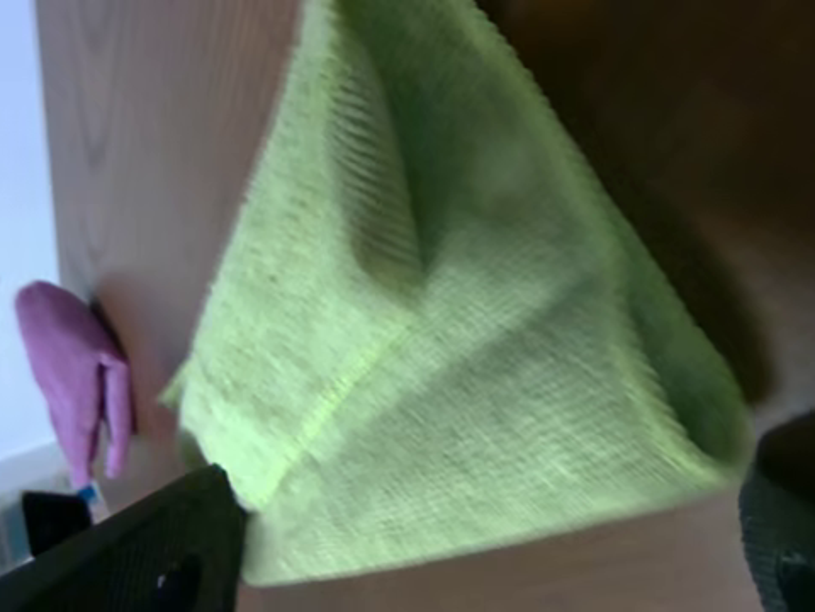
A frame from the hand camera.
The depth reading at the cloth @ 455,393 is 129 millimeters.
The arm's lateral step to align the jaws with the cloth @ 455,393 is 5 millimeters left.
